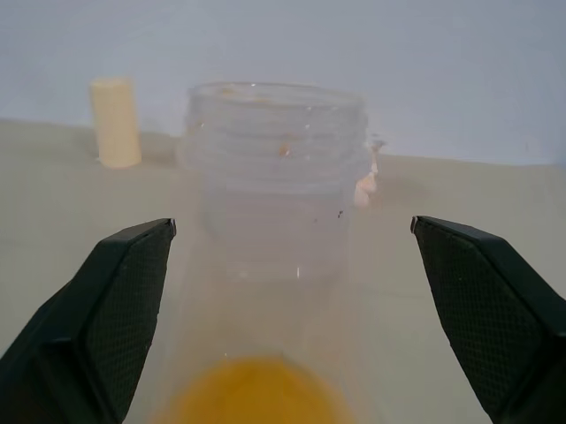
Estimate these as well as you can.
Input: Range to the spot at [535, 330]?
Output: Roughly 2.3 inches.
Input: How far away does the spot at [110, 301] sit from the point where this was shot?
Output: Roughly 2.5 inches.
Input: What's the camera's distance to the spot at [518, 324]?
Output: Roughly 2.4 inches.
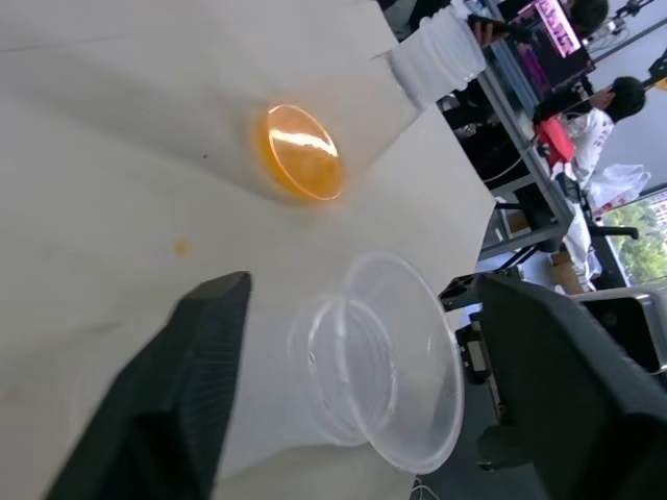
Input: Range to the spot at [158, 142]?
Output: Roughly 9.3 inches.
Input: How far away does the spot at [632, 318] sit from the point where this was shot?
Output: Roughly 8.3 inches.
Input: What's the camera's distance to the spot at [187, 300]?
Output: Roughly 3.2 inches.
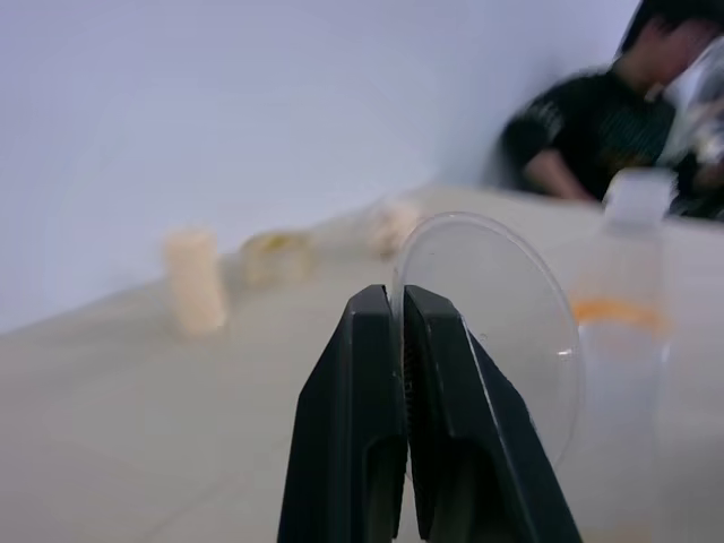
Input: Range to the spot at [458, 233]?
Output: Roughly 5.0 inches.
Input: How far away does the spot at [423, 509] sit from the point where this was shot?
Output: Roughly 2.8 inches.
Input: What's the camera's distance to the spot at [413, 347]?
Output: Roughly 3.0 inches.
